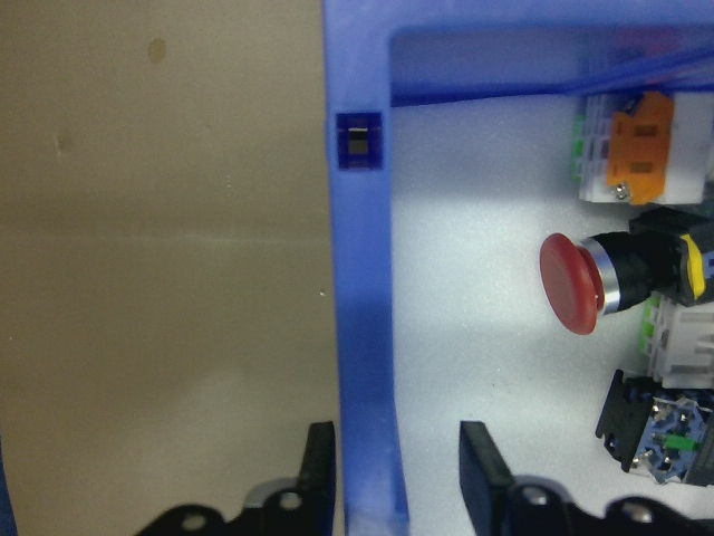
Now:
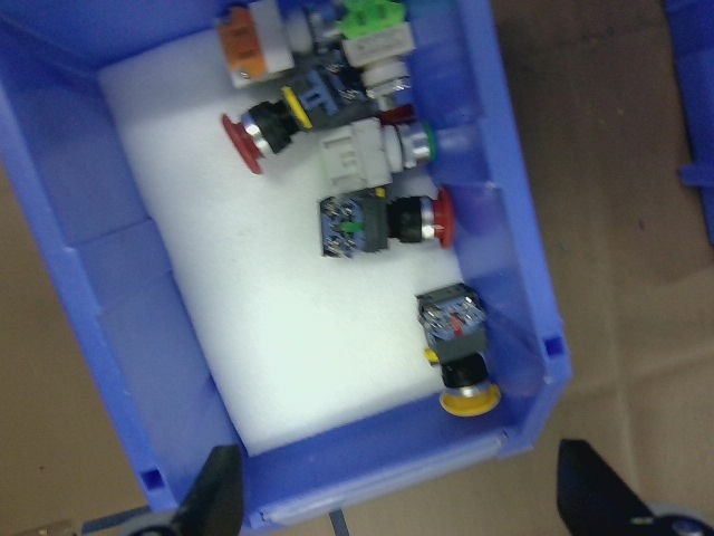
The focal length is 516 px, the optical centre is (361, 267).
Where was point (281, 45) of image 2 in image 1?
[695, 168]
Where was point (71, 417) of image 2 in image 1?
hidden
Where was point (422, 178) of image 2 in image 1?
out of view
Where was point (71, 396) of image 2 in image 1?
[179, 493]
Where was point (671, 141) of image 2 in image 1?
out of view
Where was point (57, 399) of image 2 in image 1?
[159, 490]
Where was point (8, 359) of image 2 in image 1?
[114, 426]
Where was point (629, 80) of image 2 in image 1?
out of view
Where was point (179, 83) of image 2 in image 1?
[487, 157]
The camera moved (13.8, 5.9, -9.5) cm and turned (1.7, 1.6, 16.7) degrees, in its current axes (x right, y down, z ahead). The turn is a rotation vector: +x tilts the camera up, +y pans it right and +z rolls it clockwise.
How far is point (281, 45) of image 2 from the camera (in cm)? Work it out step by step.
In image 1: (695, 168)
Lens distortion: small
Corrected for the turn = (695, 168) rotated by (-1.7, -1.6, -16.7) degrees = (634, 98)
Shift in x = 634 − 281 = 353 px
Pixels from centre = 634 − 361 = 273 px
Depth = (focal length × move right − pixels from centre × move ahead) / shift = (516 × 13.8 − 273 × (-9.5)) / 353 = (7120.8 − (-2593.5)) / 353 = 9714.3 / 353 = 27.5 cm
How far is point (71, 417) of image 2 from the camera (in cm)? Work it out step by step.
In image 1: hidden, so can't triangulate
Depth ≈ 36.0 cm
